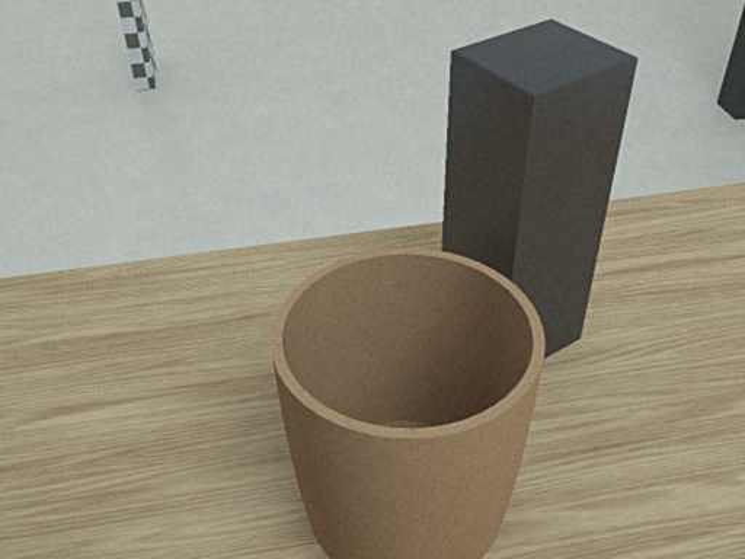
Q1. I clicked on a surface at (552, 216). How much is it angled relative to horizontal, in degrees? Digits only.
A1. 90

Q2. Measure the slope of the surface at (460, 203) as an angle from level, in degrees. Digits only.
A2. 90

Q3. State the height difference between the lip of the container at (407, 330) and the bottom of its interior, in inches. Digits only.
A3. 4

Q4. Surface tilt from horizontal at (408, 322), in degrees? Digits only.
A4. 88

